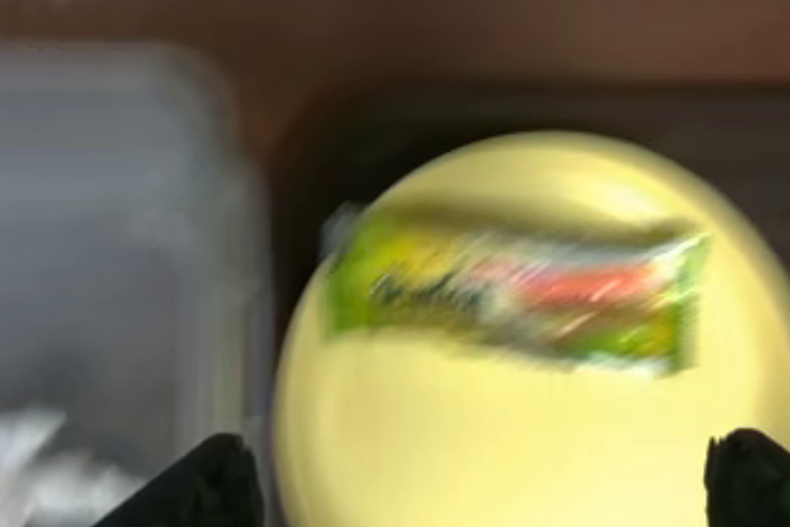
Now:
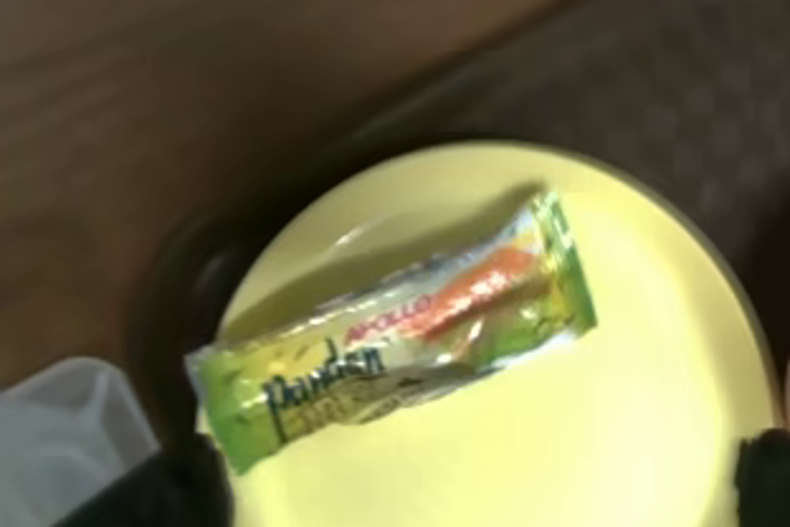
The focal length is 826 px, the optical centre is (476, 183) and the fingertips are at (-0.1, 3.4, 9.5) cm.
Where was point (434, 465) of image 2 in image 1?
[489, 421]
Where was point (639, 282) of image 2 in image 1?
[729, 358]
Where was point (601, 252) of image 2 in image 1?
[711, 316]
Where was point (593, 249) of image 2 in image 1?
[707, 310]
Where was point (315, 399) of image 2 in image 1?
[416, 311]
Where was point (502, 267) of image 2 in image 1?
[626, 281]
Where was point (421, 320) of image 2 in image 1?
[535, 290]
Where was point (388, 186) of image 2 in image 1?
[566, 160]
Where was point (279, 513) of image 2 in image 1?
[340, 394]
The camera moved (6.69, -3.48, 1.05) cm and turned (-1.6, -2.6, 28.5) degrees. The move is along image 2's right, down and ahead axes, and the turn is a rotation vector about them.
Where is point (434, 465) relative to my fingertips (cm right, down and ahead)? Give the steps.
In image 1: (489, 421)
Lens distortion: small
Without the rotation = (489, 421) rotated by (1.6, 2.6, -28.5) degrees = (631, 354)
Shift in x = 631 - 434 = 197 px
Pixels from centre = 631 - 476 = 155 px
Depth = (focal length · move right - pixels from centre · move ahead) / shift = (826 · 6.69 - 155 · 1.05) / 197 = (5525.94 - 162.75) / 197 = 5363.19 / 197 = 27.2 cm
Right of the camera = (x - centre x) · depth / focal length = (434 - 476) · 27.2 / 826 = -1.4 cm
Down from the camera = (y - centre y) · depth / focal length = (465 - 183) · 27.2 / 826 = 9.3 cm
Offset = (right, down, depth) - fingertips = (-1.4, 9.3, 27.2) - (-0.1, 3.4, 9.5) = (-1.3, 5.9, 17.7) cm
Between the fingers? no
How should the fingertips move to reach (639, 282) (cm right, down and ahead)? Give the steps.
In image 1: (729, 358)
Lens distortion: small
Without the rotation = (729, 358) rotated by (1.6, 2.6, -28.5) degrees = (817, 185)
Shift in x = 817 - 639 = 178 px
Pixels from centre = 817 - 476 = 341 px
Depth = (focal length · move right - pixels from centre · move ahead) / shift = (826 · 6.69 - 341 · 1.05) / 178 = (5525.94 - 358.05) / 178 = 5167.89 / 178 = 29.0 cm
Right of the camera = (x - centre x) · depth / focal length = (639 - 476) · 29.0 / 826 = 5.7 cm
Down from the camera = (y - centre y) · depth / focal length = (282 - 183) · 29.0 / 826 = 3.5 cm
Offset = (right, down, depth) - fingertips = (5.7, 3.5, 29.0) - (-0.1, 3.4, 9.5) = (5.8, 0.1, 19.5) cm
Between the fingers? no
